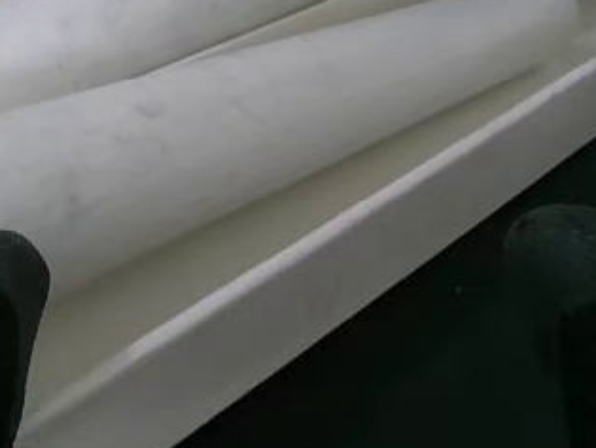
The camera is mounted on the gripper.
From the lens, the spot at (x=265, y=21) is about 175 millimeters away.
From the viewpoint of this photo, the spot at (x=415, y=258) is 171 millimeters away.
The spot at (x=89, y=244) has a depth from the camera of 133 millimeters.
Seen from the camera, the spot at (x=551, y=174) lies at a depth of 206 millimeters.
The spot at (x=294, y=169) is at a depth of 167 millimeters.
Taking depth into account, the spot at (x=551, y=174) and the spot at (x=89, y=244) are 126 millimeters apart.
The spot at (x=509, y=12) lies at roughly 203 millimeters from the camera.
